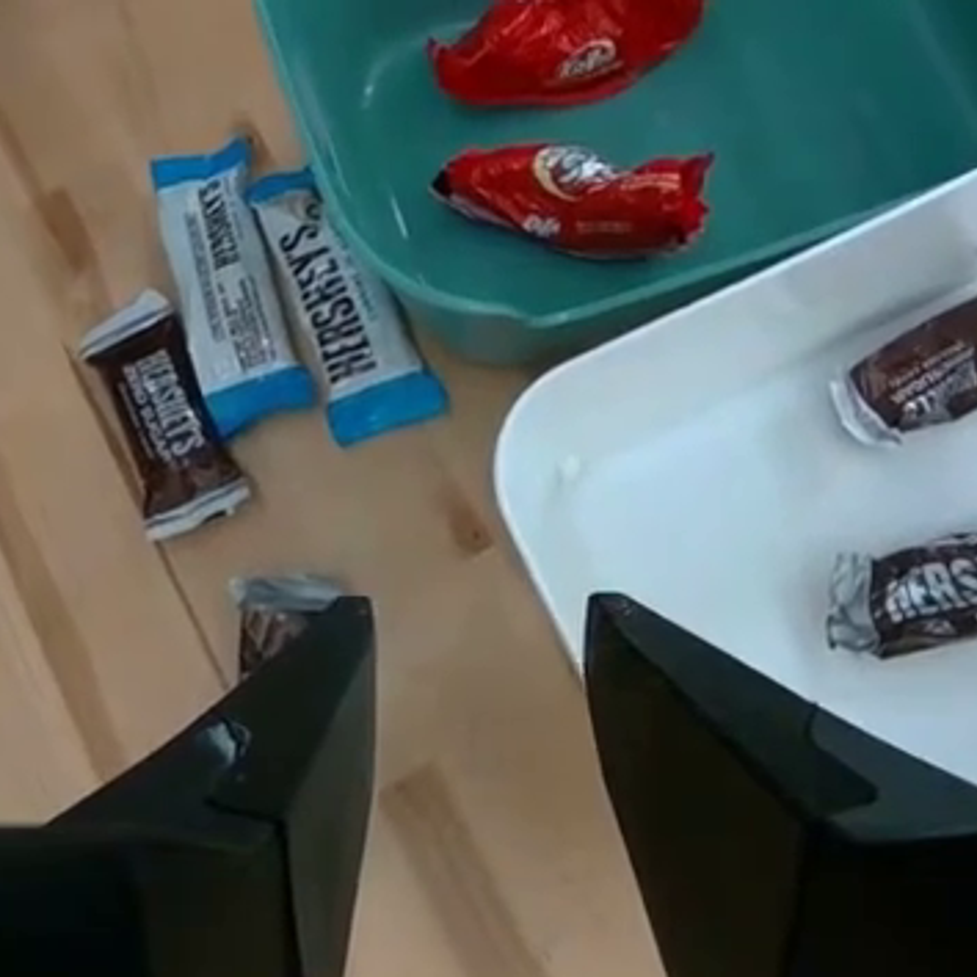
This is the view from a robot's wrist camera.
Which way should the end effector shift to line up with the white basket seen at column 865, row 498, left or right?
right
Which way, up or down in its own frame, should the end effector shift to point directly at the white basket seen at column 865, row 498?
down
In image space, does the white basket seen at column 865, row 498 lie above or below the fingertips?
above
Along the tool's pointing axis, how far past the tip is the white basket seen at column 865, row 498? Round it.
0.13 m
